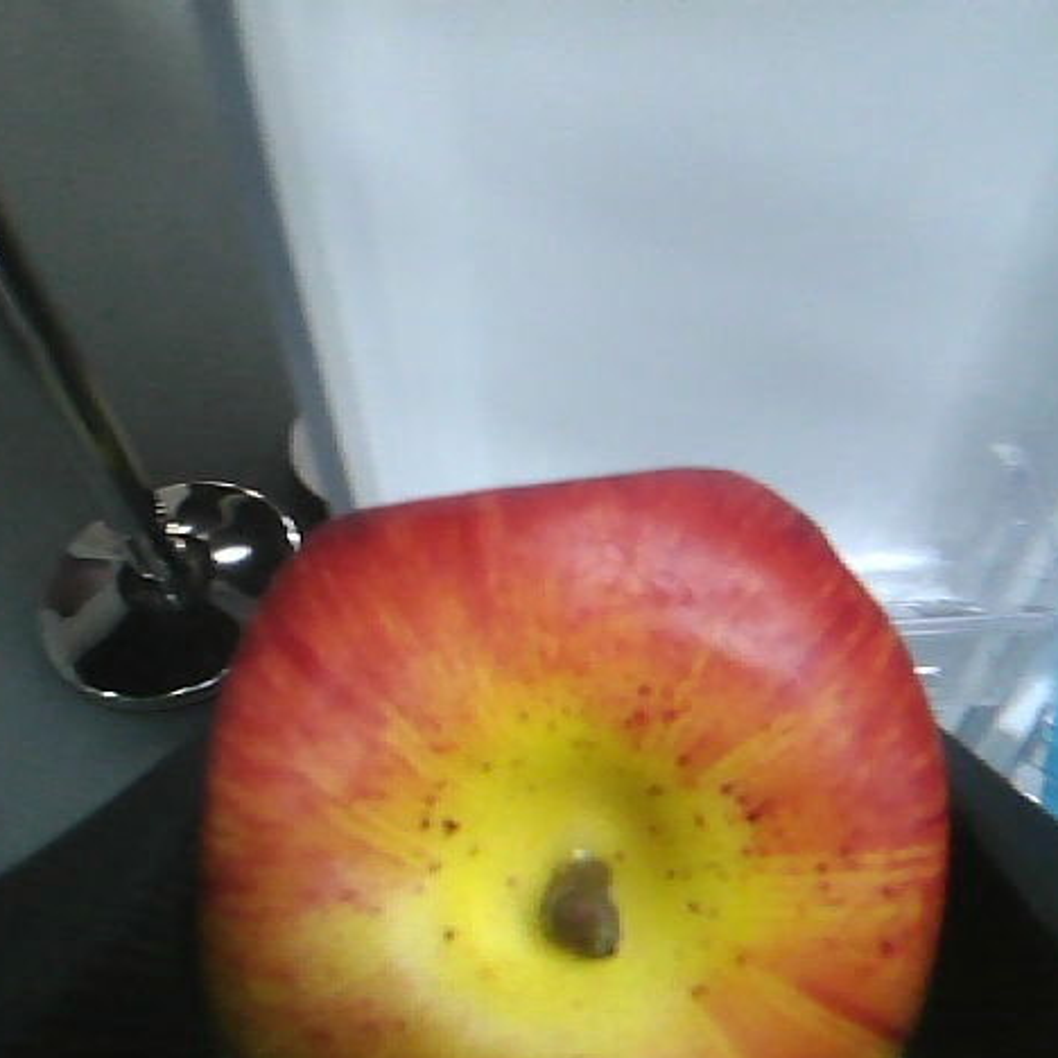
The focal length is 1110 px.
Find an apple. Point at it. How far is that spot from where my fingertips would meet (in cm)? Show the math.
Where the fingertips would meet: pixel (581, 780), depth ~ 12.0 cm
Apple: pixel (579, 792), depth ~ 8.8 cm
Forward = object depth - fingertip depth = 8.8 - 12.0 = -3.2 cm
Right of the fingertips ~ 0.0 cm
Down from the fingertips ~ -0.7 cm
Distance = sqrt(forward**2 + right**2 + down**2) = sqrt((-3.2)**2 + 0.0**2 + (-0.7)**2) = 3.3 cm
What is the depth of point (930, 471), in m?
0.510
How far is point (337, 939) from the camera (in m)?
0.073
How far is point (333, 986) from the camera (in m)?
0.068
